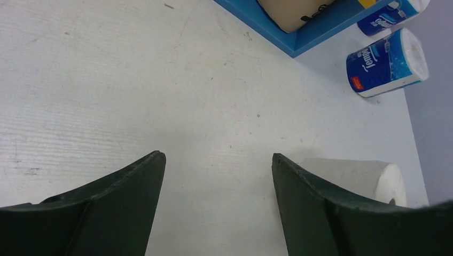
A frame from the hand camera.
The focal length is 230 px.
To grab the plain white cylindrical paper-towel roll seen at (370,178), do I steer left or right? right
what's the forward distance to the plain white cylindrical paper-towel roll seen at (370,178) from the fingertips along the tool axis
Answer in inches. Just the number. 1
